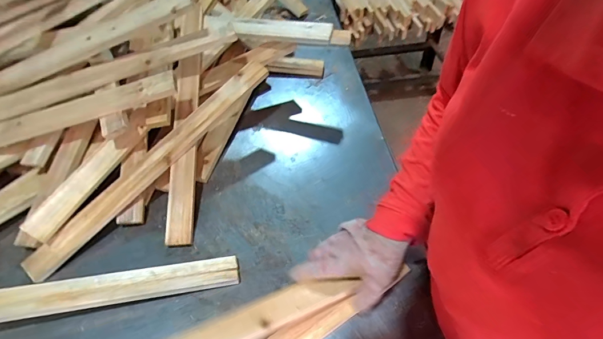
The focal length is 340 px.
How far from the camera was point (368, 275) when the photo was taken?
0.44 meters

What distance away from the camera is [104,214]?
54.6cm

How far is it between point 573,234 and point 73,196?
2.028ft

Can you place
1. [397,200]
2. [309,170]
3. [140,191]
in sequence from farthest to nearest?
[309,170]
[140,191]
[397,200]

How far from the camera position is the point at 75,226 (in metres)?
0.54

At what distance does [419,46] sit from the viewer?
5.931ft

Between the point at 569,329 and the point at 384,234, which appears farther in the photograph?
the point at 384,234

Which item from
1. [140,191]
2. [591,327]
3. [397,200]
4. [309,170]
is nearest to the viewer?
[591,327]

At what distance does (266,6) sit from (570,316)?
2.609ft

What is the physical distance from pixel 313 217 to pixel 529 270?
397mm

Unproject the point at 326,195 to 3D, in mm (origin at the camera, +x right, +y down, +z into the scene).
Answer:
(44, 45, 598)

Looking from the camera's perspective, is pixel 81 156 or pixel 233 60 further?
pixel 233 60

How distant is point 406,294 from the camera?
49.2cm

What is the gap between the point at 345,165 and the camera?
0.64 meters

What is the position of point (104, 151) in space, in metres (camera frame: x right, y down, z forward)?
(-0.323, -0.029, 0.565)

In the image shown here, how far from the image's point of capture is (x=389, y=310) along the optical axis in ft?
1.58

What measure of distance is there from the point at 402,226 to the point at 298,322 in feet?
0.61

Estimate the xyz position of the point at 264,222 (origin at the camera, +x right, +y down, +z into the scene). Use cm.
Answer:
(-6.1, 8.9, 57.4)

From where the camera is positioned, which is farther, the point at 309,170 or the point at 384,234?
the point at 309,170

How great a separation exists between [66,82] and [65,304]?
358 mm

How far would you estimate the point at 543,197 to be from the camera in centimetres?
19.0

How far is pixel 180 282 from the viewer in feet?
1.61

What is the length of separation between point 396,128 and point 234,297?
1.48 metres
